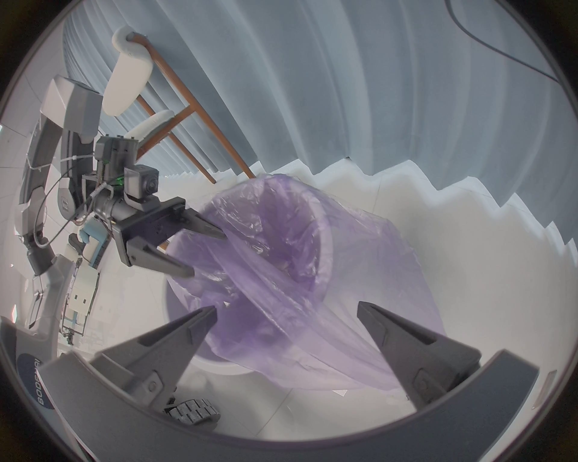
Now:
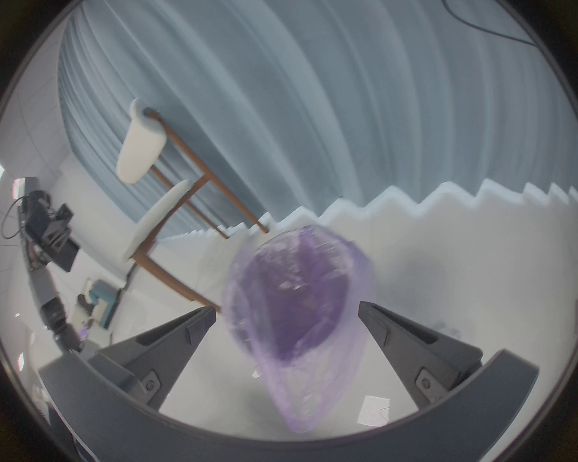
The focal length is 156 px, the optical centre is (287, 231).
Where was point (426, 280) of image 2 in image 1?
[420, 285]
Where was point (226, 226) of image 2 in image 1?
[215, 170]
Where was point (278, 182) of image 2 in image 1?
[275, 125]
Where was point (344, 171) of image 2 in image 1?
[357, 123]
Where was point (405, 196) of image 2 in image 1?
[423, 177]
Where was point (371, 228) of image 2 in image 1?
[373, 203]
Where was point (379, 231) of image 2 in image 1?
[381, 209]
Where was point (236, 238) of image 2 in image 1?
[224, 184]
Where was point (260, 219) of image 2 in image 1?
[251, 167]
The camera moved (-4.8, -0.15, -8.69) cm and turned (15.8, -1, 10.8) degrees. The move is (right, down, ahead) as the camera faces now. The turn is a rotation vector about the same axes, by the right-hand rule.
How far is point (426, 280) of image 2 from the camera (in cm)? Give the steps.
In image 1: (420, 285)
Lens distortion: too large to triangulate
Estimated depth ≈ 29.9 cm
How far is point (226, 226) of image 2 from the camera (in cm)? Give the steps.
In image 1: (215, 170)
Lens distortion: too large to triangulate
Estimated depth ≈ 96.7 cm
